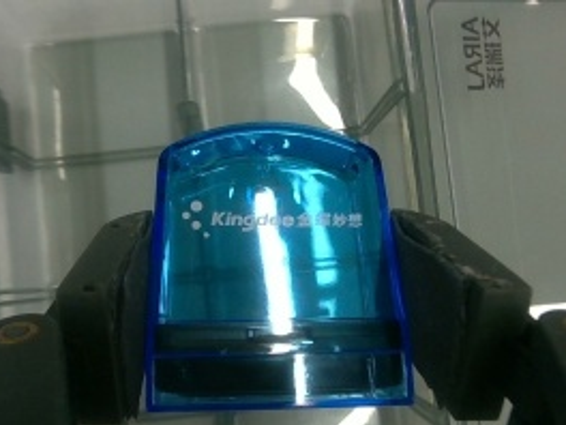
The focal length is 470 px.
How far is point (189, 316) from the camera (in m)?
0.085
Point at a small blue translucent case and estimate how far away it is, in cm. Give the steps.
Location: (277, 325)
Edges: (278, 125), (278, 406)
Size in pixels = 406 - 125 = 281 px
Physical size: about 5.3 cm
Distance from the camera = focal length * physical size / size in pixels = 470 * 5.3 / 281 = 8.9 cm
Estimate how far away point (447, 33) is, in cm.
18.1
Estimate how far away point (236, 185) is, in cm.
9.0
